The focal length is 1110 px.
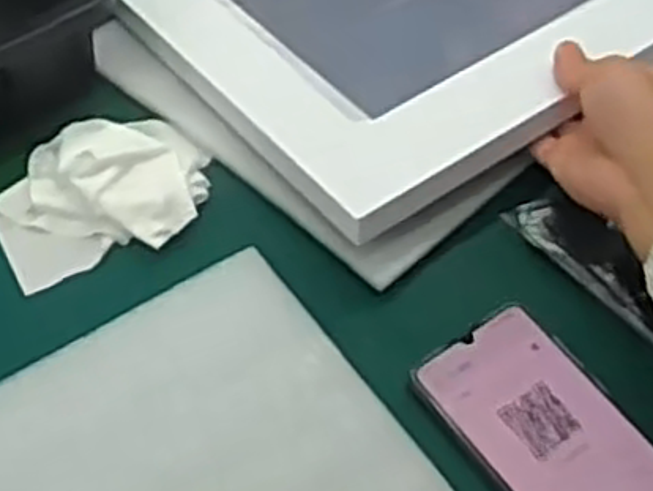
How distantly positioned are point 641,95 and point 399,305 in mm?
150

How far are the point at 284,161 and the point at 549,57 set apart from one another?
0.476 ft

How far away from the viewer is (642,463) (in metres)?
0.496

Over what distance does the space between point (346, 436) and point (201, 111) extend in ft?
0.649

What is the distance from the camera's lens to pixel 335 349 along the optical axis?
20.58 inches

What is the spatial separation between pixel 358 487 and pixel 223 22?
0.272 metres

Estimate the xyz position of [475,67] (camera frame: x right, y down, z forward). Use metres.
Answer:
(0.076, -0.091, 0.565)

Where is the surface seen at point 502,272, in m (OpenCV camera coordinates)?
(0.088, 0.013, 0.558)

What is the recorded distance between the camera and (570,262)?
55.5 centimetres

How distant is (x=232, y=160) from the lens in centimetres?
58.0

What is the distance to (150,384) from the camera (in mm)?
512

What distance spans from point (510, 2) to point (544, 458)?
254 mm

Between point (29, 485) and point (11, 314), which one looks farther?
point (11, 314)

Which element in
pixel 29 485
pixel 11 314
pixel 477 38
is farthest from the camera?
pixel 477 38

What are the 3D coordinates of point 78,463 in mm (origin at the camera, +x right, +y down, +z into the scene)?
(-109, 95, 485)

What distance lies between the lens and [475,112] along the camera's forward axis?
0.546 m

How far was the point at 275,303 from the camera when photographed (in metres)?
0.536

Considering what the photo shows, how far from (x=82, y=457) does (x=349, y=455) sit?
11.7 cm

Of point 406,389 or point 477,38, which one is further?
point 477,38

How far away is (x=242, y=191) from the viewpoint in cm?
57.3

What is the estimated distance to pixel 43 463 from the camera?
482mm

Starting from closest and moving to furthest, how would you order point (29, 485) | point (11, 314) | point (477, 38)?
point (29, 485)
point (11, 314)
point (477, 38)
